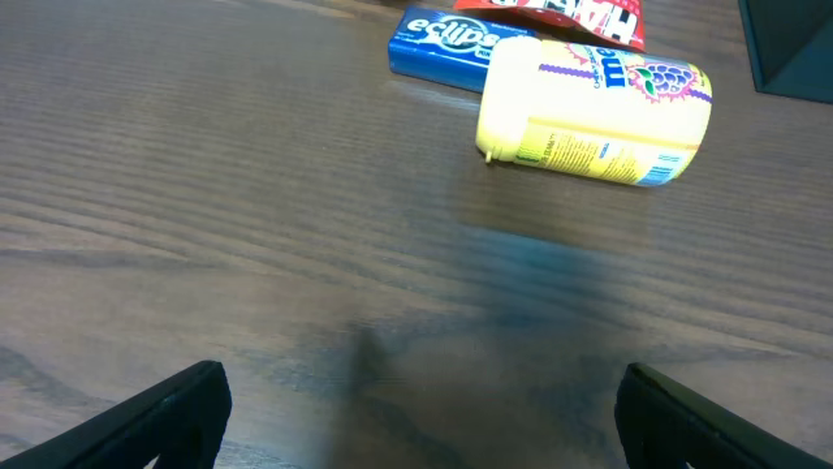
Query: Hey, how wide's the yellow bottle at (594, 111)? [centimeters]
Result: About 5cm.
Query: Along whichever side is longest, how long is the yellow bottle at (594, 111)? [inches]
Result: Best guess, 4in.
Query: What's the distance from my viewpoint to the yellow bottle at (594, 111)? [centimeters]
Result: Looks like 17cm.
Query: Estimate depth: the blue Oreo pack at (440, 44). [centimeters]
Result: About 23cm from the camera.
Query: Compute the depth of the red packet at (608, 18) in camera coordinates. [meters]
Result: About 0.25m.
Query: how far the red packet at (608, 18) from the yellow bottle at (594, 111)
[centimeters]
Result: Looks like 11cm.
